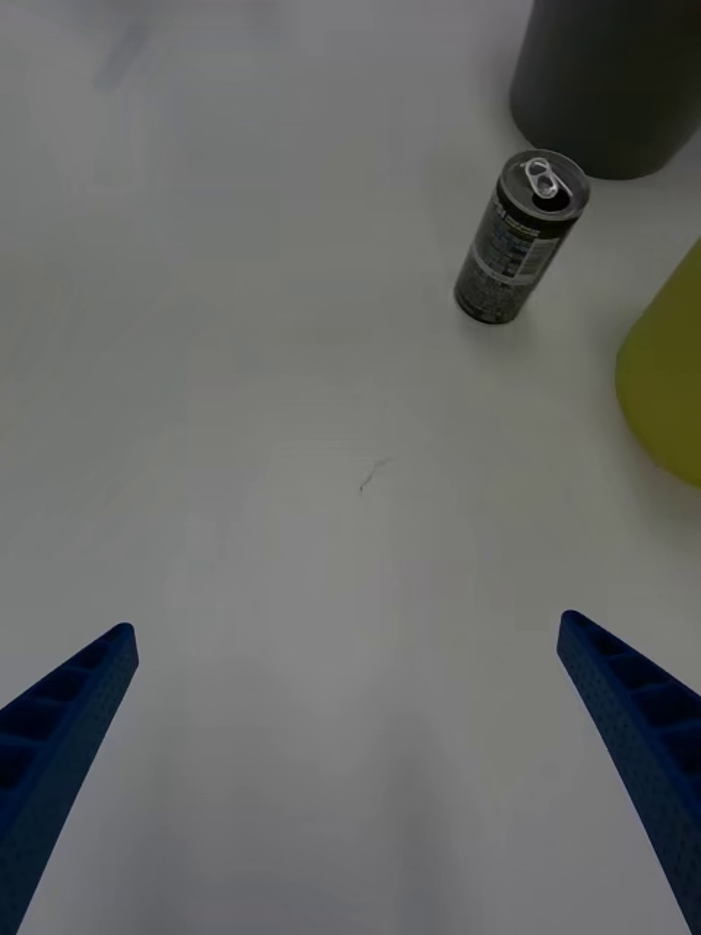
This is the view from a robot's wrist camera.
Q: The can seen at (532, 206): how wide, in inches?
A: 1.9 inches.
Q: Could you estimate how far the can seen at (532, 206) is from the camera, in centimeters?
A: 31.6 centimeters.
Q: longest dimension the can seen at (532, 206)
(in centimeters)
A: 11.0 centimeters.
